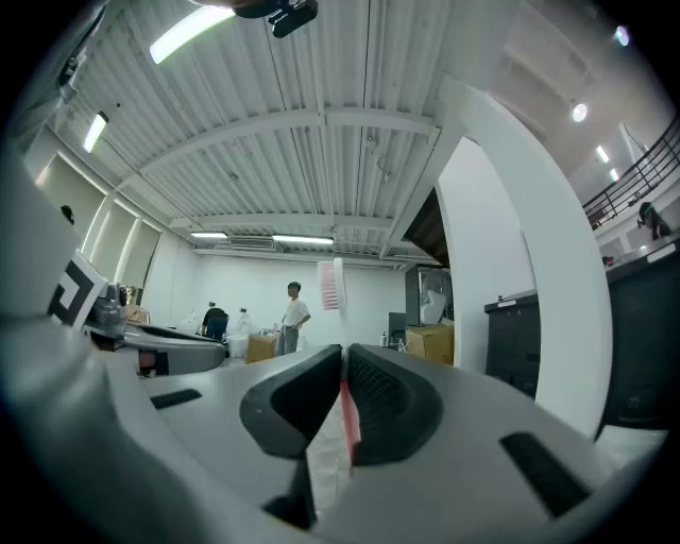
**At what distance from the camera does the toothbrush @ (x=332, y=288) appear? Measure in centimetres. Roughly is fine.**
11

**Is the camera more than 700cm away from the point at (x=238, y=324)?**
no

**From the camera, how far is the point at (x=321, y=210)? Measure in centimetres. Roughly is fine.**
269

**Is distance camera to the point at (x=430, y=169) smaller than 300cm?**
yes

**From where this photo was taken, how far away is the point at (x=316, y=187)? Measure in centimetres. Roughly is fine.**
217

